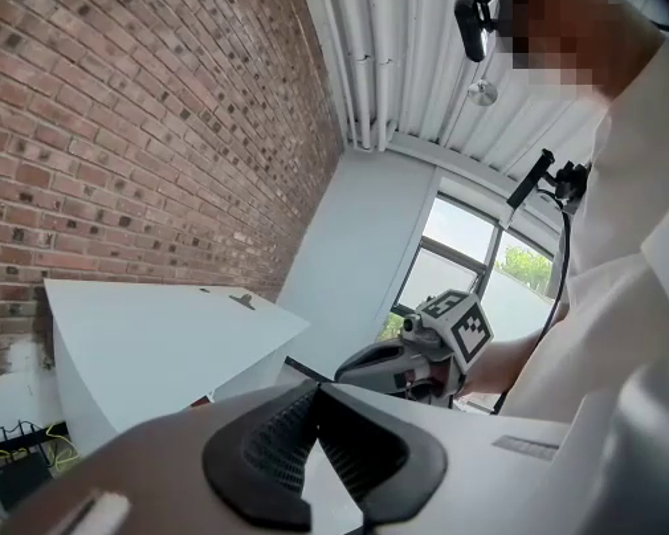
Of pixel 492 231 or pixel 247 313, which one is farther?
pixel 492 231

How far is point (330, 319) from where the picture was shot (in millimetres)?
2077

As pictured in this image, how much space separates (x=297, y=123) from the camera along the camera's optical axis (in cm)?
125.6

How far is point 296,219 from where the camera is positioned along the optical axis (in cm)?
185.1

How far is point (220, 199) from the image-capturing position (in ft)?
3.072

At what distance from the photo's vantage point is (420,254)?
7.608 ft

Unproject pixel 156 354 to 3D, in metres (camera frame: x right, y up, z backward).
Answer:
(-0.430, -0.205, -0.351)

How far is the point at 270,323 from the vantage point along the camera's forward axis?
97.7cm

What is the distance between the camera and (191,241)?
854mm

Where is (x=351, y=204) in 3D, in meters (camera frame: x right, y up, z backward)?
(0.193, 0.695, -2.179)

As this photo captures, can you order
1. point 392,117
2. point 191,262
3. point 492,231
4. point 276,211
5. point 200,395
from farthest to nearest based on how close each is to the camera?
point 492,231, point 392,117, point 276,211, point 191,262, point 200,395

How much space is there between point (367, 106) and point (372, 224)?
3.673 ft

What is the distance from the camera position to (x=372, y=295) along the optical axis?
2.037 metres

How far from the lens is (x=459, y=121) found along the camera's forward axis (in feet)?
5.119

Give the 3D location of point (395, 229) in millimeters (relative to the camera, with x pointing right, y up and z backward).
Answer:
(640, 400, -2075)

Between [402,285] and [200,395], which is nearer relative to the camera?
[200,395]

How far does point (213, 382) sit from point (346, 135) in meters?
2.481

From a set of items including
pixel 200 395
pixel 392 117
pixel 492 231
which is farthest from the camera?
pixel 492 231

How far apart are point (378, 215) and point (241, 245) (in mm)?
1448

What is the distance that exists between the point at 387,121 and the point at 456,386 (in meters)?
2.528

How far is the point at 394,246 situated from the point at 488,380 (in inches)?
75.81

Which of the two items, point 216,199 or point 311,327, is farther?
point 311,327

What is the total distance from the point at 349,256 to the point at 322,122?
1.296 metres
